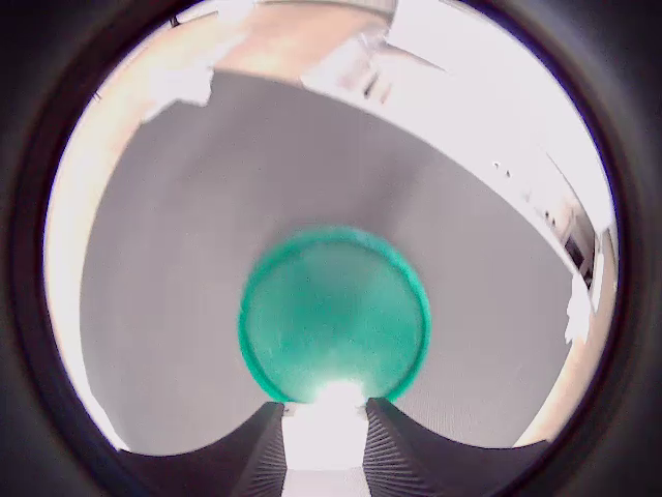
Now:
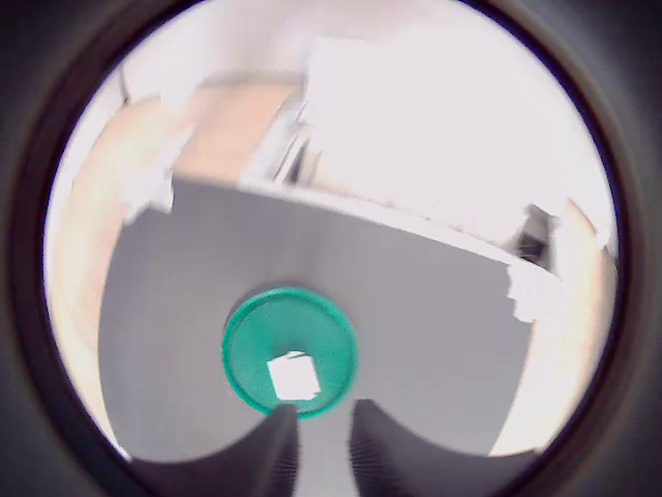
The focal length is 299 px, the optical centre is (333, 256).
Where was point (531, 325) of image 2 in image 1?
[563, 343]
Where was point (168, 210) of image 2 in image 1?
[201, 104]
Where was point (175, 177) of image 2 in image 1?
[216, 71]
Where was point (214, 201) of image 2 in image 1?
[261, 100]
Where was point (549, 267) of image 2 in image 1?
[586, 287]
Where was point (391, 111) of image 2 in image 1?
[485, 70]
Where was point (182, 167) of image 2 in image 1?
[226, 63]
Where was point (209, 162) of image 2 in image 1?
[264, 60]
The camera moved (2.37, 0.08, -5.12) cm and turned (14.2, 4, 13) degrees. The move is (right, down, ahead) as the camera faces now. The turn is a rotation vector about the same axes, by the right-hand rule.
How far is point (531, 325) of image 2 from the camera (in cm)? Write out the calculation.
In image 1: (563, 343)
Lens distortion: too large to triangulate
Depth by eye ~ 18.2 cm
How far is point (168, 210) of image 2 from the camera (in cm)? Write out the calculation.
In image 1: (201, 104)
Lens distortion: too large to triangulate
Depth by eye ~ 20.3 cm
